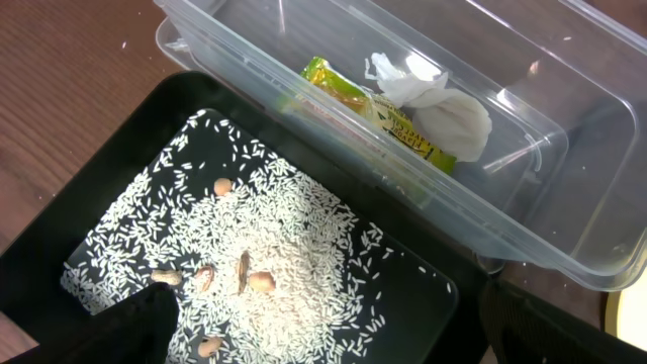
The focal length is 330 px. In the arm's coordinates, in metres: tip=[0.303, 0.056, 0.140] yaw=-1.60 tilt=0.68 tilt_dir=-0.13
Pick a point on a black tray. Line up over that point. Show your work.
Black tray: pixel (38, 306)
Where the gripper would land: (308, 273)
Error right in the picture: about -0.172 m
Error up in the picture: about -0.021 m
Picture right, in the arm's axes = (cos(yaw), sin(yaw)) = (cos(-1.60), sin(-1.60)) = (-0.029, -1.000)
Picture up, in the arm's axes = (-sin(yaw), cos(yaw)) = (1.000, -0.029)
Move = error right * picture right + error up * picture up = -0.172 * (-0.029, -1.000) + (-0.021) * (1.000, -0.029) = (-0.016, 0.173) m
Target = tip + move = (0.303, 0.056) + (-0.016, 0.173) = (0.287, 0.229) m
Length of the move = sqrt((-0.016)^2 + 0.173^2) = 0.174 m
Already lined up (within 0.02 m)? 0.174 >= 0.02, so no
